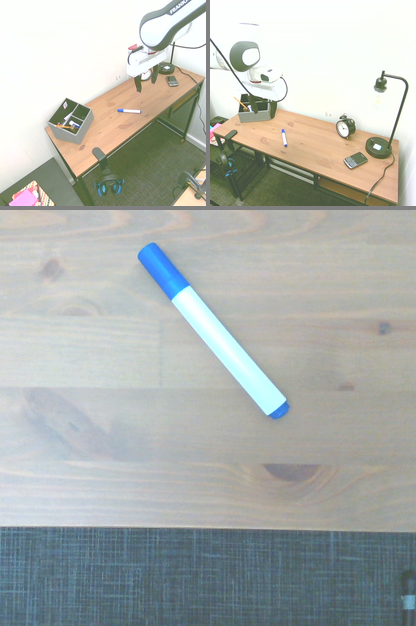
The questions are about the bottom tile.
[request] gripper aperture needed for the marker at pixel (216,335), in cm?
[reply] approximately 1.5 cm
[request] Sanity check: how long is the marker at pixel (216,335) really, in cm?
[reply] approximately 13.1 cm
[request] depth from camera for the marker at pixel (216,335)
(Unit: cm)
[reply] approximately 35.9 cm
